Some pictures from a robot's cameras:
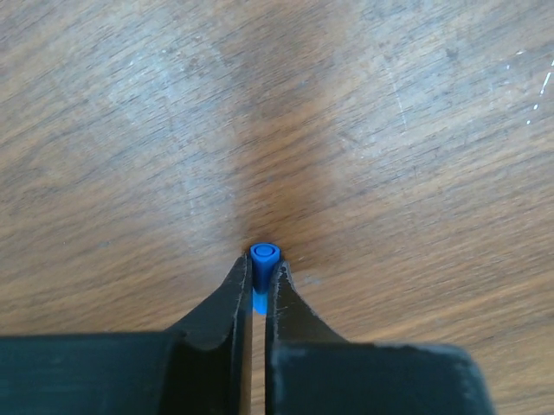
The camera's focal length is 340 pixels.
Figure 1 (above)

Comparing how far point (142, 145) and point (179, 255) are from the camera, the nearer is point (142, 145).
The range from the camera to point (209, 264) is 152 mm.
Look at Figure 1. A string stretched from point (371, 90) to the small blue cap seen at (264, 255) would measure 74 mm.
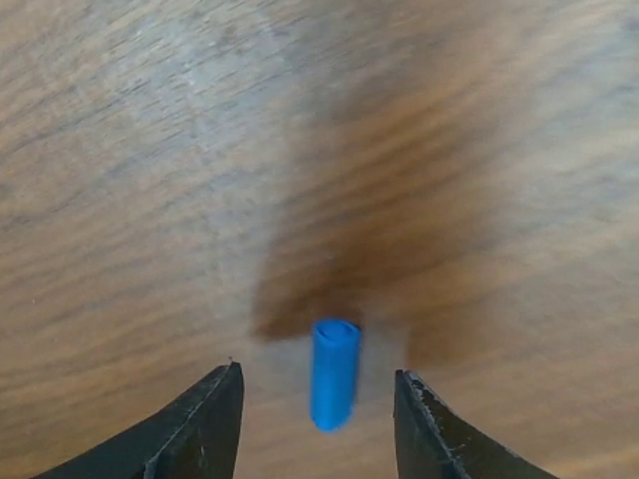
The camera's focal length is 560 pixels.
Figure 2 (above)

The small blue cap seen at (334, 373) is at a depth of 148 mm.
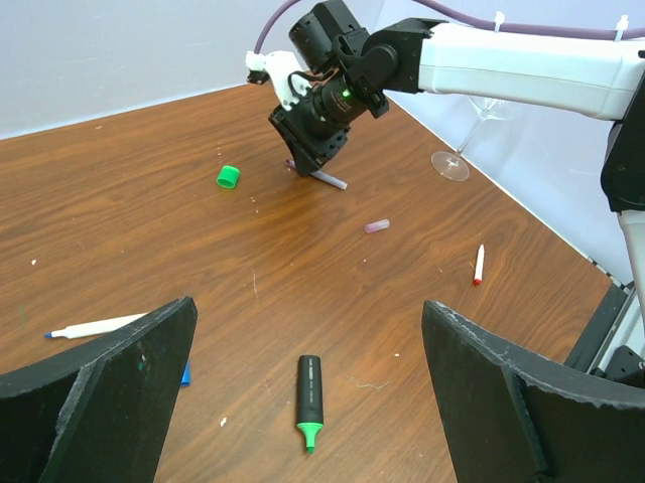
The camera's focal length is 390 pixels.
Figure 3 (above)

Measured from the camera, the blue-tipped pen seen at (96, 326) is 398 mm away.
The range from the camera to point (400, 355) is 479 mm.
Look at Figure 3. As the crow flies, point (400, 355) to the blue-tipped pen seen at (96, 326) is 340 mm.
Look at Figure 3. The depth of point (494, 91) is 363 mm.
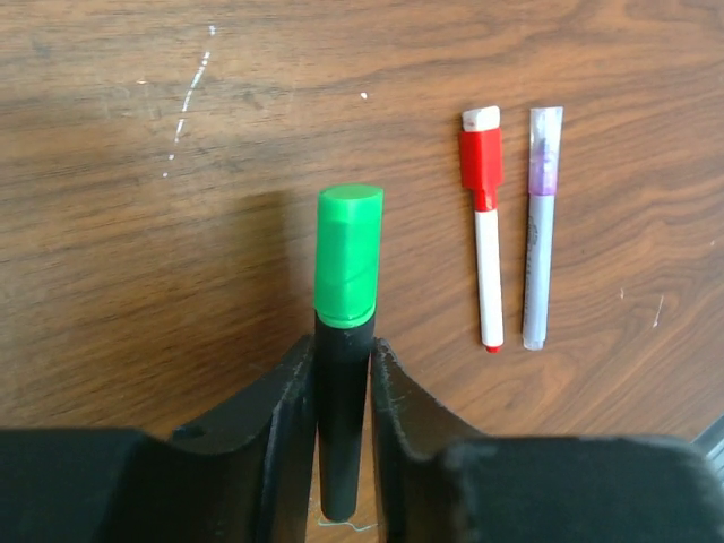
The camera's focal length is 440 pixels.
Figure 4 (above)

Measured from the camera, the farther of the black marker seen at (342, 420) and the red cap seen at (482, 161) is the red cap.
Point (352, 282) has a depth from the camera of 111 mm.
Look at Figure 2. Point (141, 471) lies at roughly 79 mm from the camera.
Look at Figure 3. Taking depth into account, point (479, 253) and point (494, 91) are 317 mm apart.
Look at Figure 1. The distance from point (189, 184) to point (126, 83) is 42 mm.
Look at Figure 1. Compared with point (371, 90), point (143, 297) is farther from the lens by 49 mm.
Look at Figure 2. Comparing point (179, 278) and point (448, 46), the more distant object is point (179, 278).
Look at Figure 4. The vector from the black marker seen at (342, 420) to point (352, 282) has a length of 43 mm.
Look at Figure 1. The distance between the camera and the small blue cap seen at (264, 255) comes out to 138 mm.
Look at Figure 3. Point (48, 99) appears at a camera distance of 525 mm.
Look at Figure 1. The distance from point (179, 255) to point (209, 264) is 14 mm.
